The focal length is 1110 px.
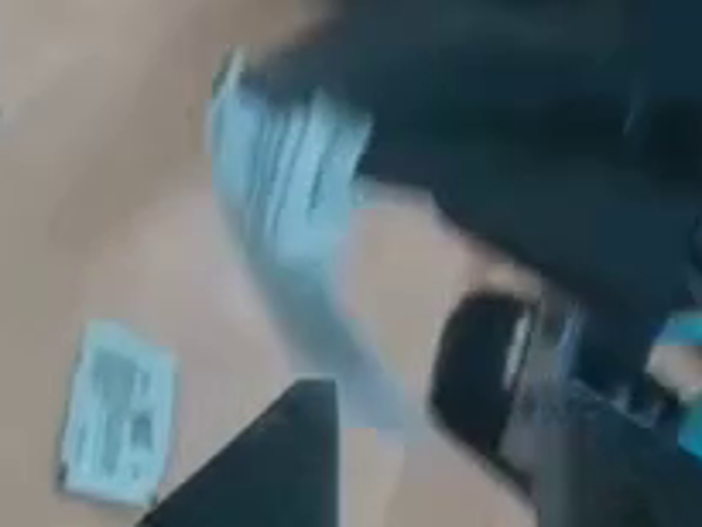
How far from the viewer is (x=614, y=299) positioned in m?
0.20

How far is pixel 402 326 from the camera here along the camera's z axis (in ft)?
1.52

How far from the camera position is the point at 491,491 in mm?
452

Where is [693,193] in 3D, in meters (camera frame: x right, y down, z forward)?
(0.059, -0.012, 0.194)

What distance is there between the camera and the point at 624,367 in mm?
222

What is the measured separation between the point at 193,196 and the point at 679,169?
0.812 feet

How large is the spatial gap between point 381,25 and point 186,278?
226 mm

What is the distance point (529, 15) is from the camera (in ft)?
0.58

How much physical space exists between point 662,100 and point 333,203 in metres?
0.06

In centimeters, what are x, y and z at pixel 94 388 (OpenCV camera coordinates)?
(-7.8, 3.8, 33.7)

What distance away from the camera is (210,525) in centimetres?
7.4

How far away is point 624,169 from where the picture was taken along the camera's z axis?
18.9 centimetres

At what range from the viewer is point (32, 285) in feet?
1.12

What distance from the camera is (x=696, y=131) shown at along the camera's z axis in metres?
0.19

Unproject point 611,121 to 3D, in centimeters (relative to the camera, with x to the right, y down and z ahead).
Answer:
(4.2, -2.3, 18.4)
